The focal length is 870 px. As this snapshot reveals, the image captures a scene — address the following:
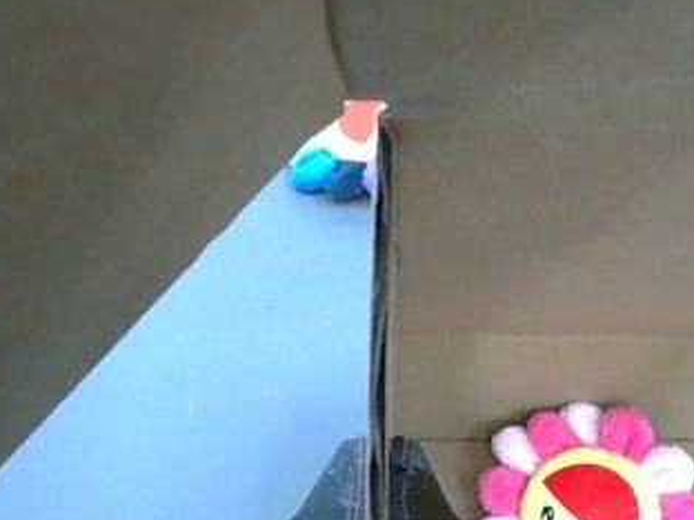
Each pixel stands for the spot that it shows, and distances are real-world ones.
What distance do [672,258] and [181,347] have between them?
0.559 feet

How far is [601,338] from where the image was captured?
0.881 feet

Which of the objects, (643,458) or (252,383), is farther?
(252,383)

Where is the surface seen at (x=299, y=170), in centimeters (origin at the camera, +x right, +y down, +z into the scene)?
(-1.9, -3.5, 35.0)

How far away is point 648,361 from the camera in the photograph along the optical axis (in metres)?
0.27

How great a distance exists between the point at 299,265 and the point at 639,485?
147 mm

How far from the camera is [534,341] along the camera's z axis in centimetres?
26.8

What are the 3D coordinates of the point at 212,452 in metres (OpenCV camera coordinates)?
(-0.043, 0.062, 0.279)

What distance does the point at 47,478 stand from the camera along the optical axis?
0.899 feet

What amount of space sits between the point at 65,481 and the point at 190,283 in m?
0.09

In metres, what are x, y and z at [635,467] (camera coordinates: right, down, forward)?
(0.083, 0.060, 0.242)

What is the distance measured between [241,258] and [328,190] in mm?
46

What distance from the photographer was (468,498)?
0.26 m

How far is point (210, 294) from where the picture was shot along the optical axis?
12.56 inches

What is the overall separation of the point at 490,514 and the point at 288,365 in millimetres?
88

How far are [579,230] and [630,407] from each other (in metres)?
0.09

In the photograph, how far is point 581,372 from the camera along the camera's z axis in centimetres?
26.6

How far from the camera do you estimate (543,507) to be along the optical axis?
24.3cm

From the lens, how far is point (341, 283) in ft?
1.05

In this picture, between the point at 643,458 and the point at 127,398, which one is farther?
the point at 127,398
